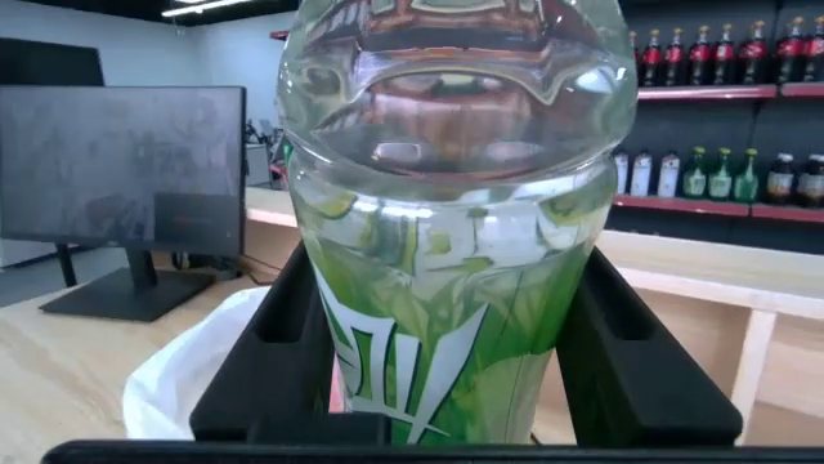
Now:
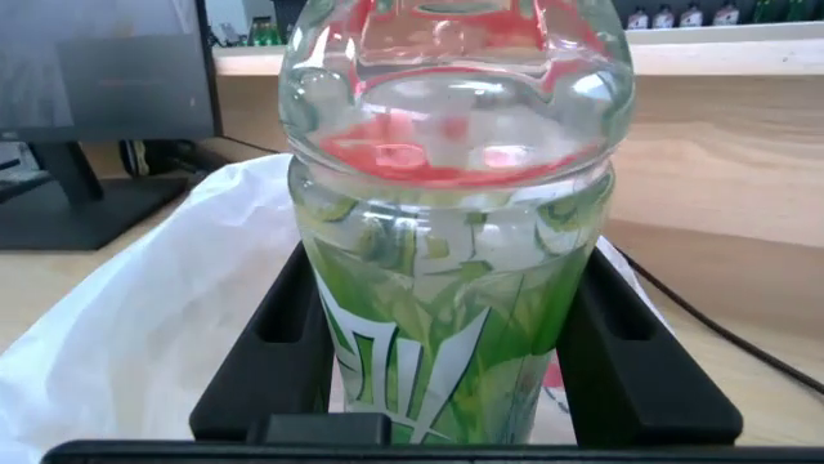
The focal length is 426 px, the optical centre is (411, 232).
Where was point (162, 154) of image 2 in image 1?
[201, 258]
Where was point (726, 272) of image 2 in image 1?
hidden
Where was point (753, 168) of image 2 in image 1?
hidden
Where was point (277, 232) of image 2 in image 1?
hidden
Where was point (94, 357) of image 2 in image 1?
[171, 376]
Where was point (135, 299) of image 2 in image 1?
[190, 352]
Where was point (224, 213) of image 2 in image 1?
[236, 314]
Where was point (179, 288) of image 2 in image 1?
[209, 349]
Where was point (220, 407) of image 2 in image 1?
on the gripper
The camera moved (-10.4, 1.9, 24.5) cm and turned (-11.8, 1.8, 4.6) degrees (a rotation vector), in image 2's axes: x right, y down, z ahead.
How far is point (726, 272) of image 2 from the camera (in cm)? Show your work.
Same point in image 1: hidden, so can't triangulate
Depth ≈ 34.0 cm
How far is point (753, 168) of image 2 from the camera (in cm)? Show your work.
Same point in image 1: hidden, so can't triangulate
Depth ≈ 34.8 cm
